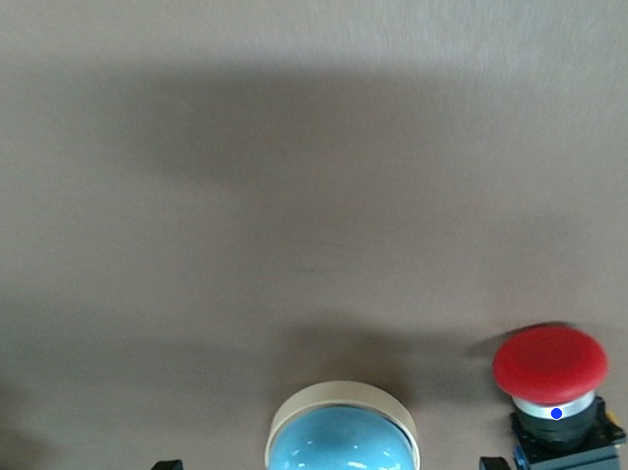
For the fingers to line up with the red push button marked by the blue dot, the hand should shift seven centimetres right.
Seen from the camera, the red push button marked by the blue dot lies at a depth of seventeen centimetres.
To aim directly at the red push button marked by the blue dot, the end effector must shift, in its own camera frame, up.
